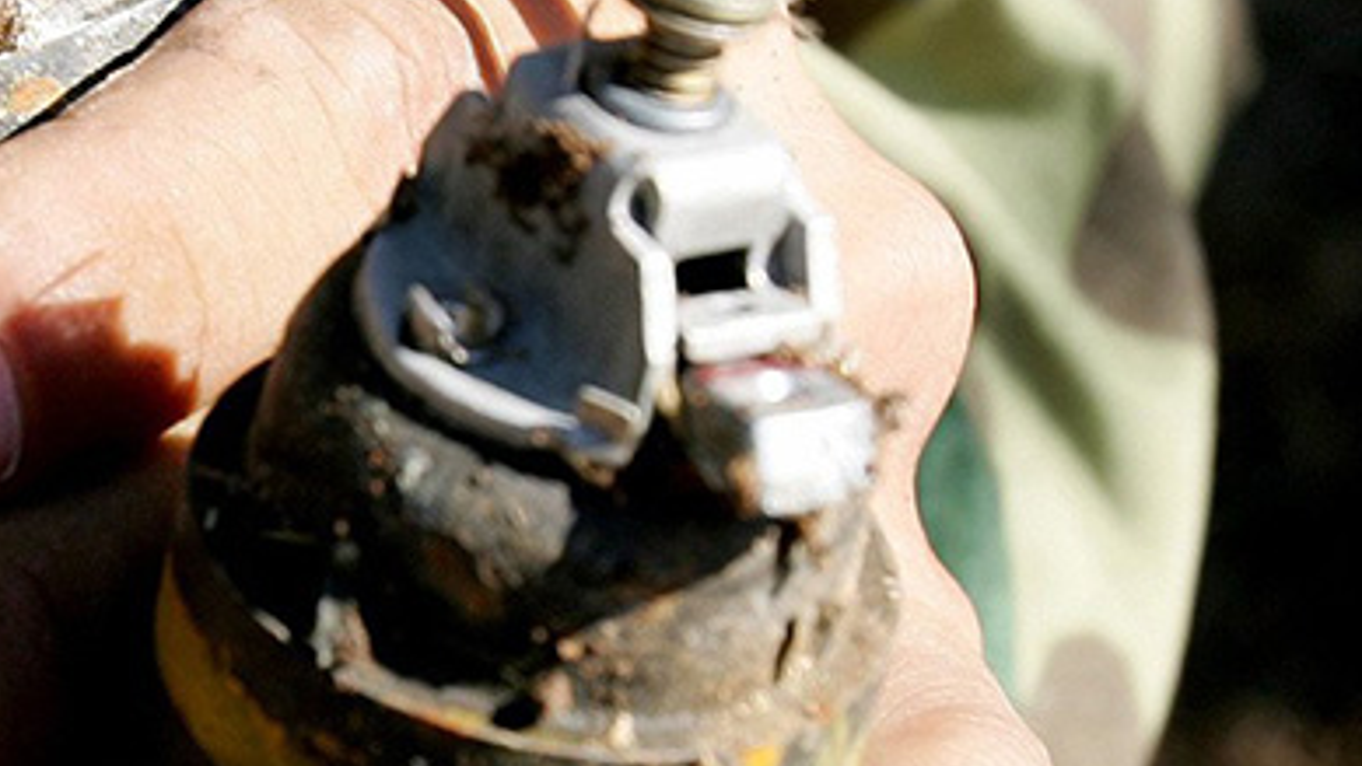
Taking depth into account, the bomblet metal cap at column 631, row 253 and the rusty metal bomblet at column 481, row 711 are 1.0 inches apart.
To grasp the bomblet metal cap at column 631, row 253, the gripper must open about 1.0 inches.
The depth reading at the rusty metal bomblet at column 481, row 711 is 9.6 inches.
